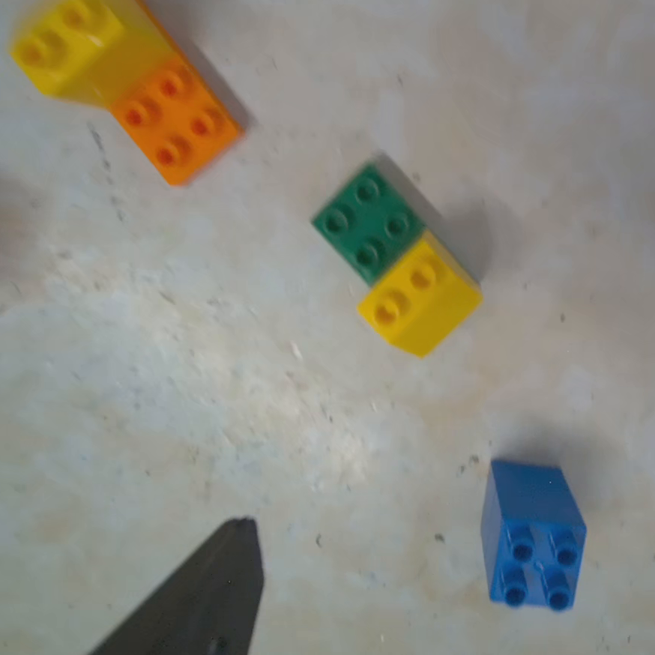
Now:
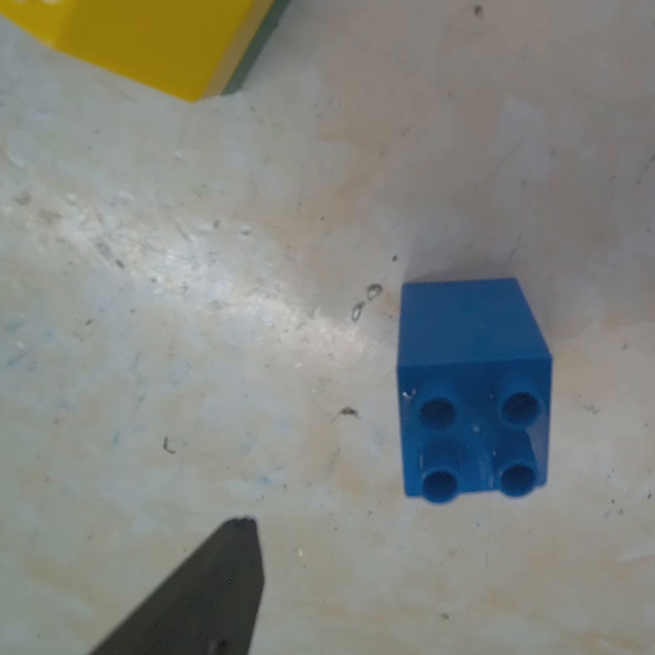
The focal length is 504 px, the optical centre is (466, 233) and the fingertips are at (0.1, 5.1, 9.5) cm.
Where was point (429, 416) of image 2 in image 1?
[518, 551]
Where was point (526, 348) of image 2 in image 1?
[574, 519]
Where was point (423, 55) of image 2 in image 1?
[529, 335]
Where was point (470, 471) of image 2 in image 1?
[533, 590]
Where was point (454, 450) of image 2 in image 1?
[524, 575]
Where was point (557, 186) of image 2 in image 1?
[592, 416]
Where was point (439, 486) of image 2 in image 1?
[514, 597]
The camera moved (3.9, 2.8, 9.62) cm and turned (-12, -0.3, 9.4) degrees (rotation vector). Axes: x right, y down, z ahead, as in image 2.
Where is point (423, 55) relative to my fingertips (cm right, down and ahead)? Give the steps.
In image 1: (529, 335)
Lens distortion: small, but non-square pixels can throw off triangulation
Depth by eye ~ 11.4 cm
Right of the camera ~ -1.0 cm
Down from the camera ~ -3.8 cm
Offset = (right, down, depth) - fingertips = (-1.0, -3.8, 11.4) - (0.1, 5.1, 9.5) = (-1.1, -8.9, 1.9) cm
Between the fingers? no
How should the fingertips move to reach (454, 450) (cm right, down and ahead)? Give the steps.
In image 1: (524, 575)
Lens distortion: small
Corrected for the turn = (524, 575) rotated by (12, 0.3, -9.4) degrees = (562, 427)
Disparity in x = 562 - 454 = 108 px
Pixels from centre = 562 - 466 = 96 px
Depth = (focal length * move right - pixels from centre * move ahead) / disparity = (504 * 3.9 - 96 * 9.62) / 108 = (1965.6 - 923.52) / 108 = 1042.08 / 108 = 9.6 cm
Right of the camera ~ -0.2 cm
Down from the camera ~ 3.9 cm
Offset = (right, down, depth) - fingertips = (-0.2, 3.9, 9.6) - (0.1, 5.1, 9.5) = (-0.3, -1.2, 0.1) cm
Between the fingers? maybe
